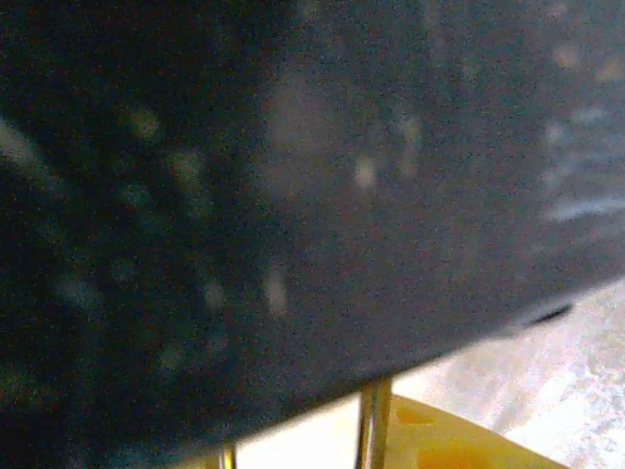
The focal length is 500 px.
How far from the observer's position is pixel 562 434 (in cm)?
30.4

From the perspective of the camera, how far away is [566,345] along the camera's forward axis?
26.8cm

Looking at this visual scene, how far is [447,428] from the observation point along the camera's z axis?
0.08m

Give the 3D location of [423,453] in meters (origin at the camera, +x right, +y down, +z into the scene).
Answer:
(0.016, 0.031, 0.071)

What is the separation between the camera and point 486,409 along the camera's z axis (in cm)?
22.7

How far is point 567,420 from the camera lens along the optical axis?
302mm

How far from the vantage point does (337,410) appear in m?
0.16

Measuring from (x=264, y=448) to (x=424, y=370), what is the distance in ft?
0.23

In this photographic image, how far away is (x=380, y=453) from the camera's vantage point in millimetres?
70

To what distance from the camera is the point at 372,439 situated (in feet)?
0.24

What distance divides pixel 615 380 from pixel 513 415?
0.464 feet

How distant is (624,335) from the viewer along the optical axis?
0.33 metres

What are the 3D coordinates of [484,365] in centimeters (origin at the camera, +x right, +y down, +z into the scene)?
(7.4, 5.6, 21.4)

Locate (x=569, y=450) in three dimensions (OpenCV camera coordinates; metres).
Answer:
(0.163, 0.138, 0.319)
